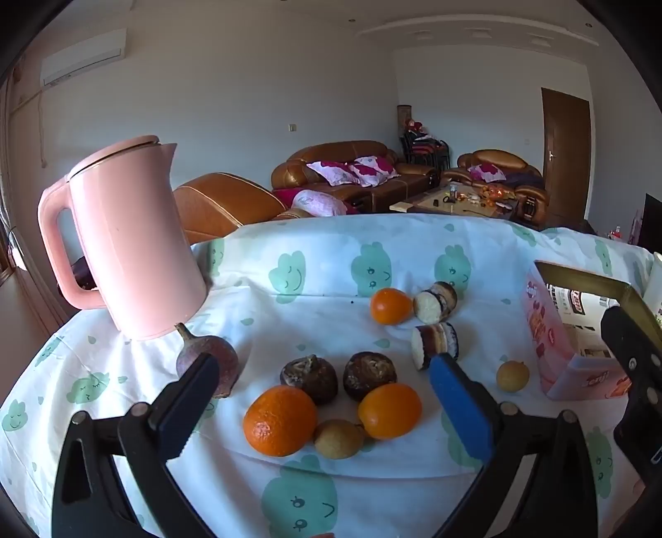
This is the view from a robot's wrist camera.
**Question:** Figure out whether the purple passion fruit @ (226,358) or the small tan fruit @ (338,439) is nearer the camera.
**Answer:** the small tan fruit

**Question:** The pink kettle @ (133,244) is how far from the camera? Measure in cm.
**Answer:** 20.0 cm

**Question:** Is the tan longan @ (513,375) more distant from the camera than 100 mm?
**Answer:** yes

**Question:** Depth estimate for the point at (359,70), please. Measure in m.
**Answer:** 2.755 m

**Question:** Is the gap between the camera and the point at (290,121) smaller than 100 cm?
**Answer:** no

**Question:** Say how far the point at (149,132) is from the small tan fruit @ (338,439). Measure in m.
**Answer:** 2.322 m

